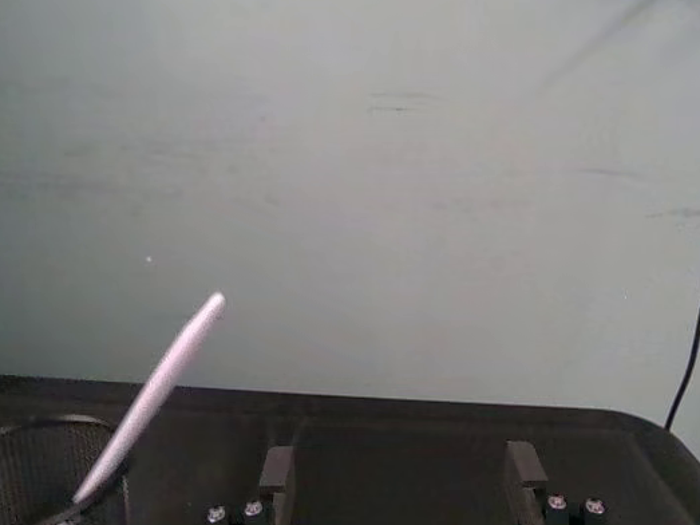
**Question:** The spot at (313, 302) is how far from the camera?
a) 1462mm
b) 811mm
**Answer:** b

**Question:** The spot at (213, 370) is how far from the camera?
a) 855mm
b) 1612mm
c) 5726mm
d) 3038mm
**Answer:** a

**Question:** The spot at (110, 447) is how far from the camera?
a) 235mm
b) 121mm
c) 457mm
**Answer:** a

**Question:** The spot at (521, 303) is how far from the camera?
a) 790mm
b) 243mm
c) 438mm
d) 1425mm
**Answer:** a

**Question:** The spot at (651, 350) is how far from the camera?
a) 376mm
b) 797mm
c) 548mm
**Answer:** b

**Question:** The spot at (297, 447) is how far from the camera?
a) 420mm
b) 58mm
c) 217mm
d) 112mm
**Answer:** a

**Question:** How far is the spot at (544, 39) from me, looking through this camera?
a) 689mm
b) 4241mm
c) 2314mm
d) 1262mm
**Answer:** a

